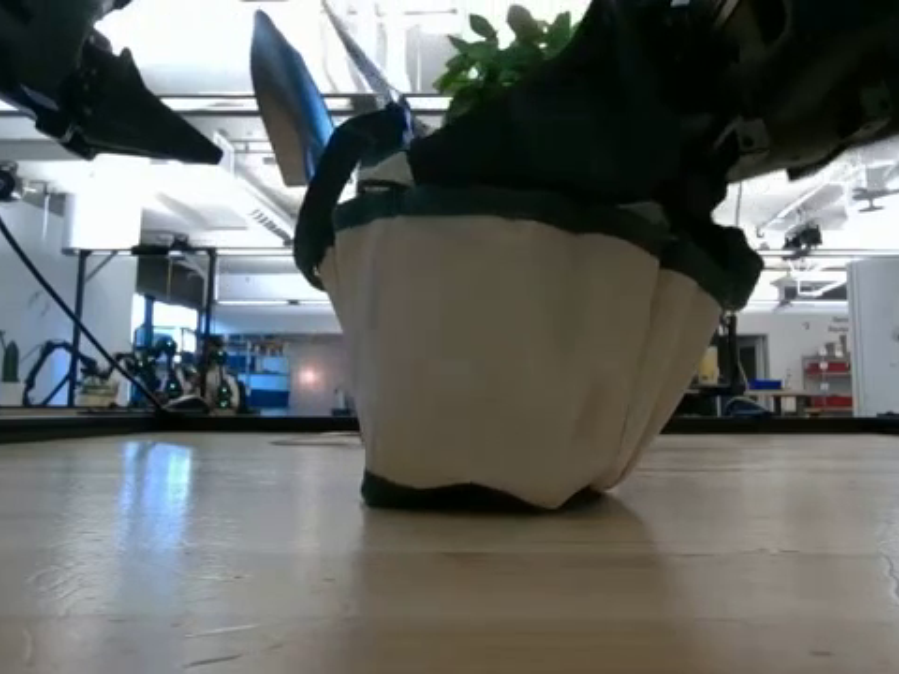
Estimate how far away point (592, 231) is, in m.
0.228
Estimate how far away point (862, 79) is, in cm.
18.7
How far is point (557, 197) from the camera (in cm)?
21.8
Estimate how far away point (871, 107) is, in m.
0.186
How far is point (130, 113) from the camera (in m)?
0.376
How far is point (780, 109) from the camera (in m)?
0.150
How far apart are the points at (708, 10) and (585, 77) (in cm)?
4.3
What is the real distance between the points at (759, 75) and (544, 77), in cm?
7.1
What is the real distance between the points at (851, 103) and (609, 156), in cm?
8.2
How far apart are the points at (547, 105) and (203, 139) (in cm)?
30.9
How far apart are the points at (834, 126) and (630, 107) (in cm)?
7.1
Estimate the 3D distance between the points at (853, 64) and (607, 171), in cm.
8.4
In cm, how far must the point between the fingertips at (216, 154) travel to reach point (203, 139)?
1.4
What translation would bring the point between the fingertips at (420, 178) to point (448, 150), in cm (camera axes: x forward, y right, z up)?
-1.5, 1.1, 0.5
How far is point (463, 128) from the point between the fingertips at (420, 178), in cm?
2.5
